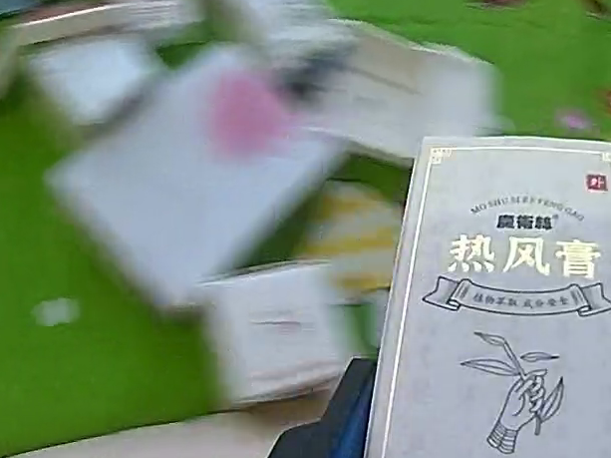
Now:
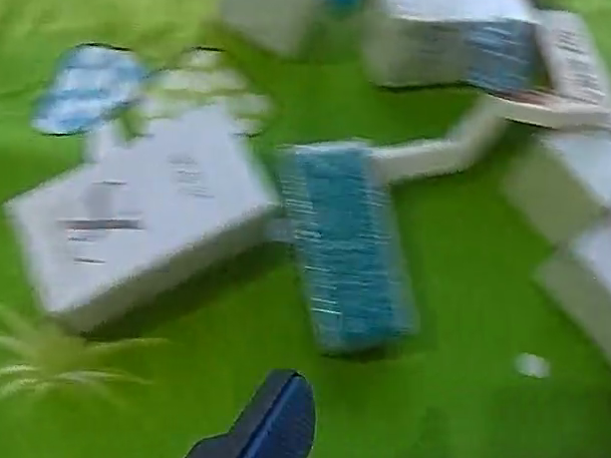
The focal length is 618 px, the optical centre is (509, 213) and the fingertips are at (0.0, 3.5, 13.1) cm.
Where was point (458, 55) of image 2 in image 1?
out of view
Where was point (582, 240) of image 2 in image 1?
[67, 166]
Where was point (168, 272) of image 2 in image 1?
out of view
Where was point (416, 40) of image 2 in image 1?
out of view
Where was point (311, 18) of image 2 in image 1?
out of view
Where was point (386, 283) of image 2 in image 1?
out of view
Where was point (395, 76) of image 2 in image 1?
out of view
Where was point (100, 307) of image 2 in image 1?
out of view
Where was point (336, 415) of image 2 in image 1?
out of view
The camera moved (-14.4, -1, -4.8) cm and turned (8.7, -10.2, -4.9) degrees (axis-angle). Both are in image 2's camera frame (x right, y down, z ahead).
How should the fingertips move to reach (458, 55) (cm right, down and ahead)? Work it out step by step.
In image 1: out of view, so can't triangulate
Depth ≈ 27.3 cm
Right of the camera ≈ -2.3 cm
Down from the camera ≈ -7.2 cm
Offset = (right, down, depth) - fingertips = (-2.3, -7.2, 27.3) - (0.0, 3.5, 13.1) = (-2.3, -10.7, 14.2) cm
Would the fingertips close on that exact spot? no
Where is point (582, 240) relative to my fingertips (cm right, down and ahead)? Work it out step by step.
In image 1: (67, 166)
Lens distortion: too large to triangulate
Depth ≈ 23.8 cm
Right of the camera = (x - centre x) × depth / focal length = (582 - 509) × 23.8 / 618 = 2.8 cm
Down from the camera = (y - centre y) × depth / focal length = (240 - 213) × 23.8 / 618 = 1.0 cm
Offset = (right, down, depth) - fingertips = (2.8, 1.0, 23.8) - (0.0, 3.5, 13.1) = (2.8, -2.5, 10.7) cm
Would the fingertips close on that exact spot? no
